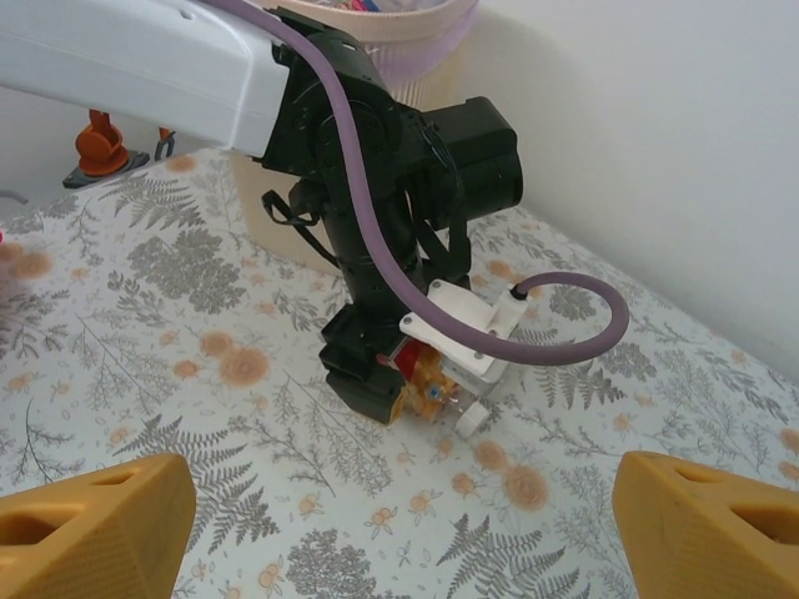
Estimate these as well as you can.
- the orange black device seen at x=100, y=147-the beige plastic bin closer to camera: The beige plastic bin
